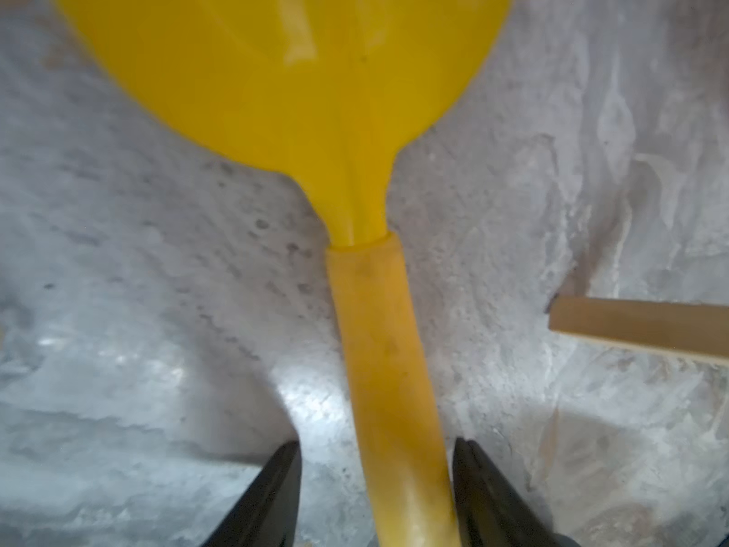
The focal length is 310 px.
What's the distance from my viewpoint to point <459, 184>?
A. 0.076m
B. 0.160m
-> A
What's the distance from my viewpoint to point <297, 436>?
A. 0.090m
B. 0.129m
-> A
What's the distance from my viewpoint to point <638, 187>?
A. 0.142m
B. 0.093m
-> B
What's the distance from my viewpoint to point <522, 37>?
A. 0.068m
B. 0.039m
-> A
What's the distance from my viewpoint to point <559, 520>?
A. 0.166m
B. 0.086m
C. 0.045m
-> A
What's the distance from my viewpoint to point <679, 70>?
A. 0.047m
B. 0.082m
-> B
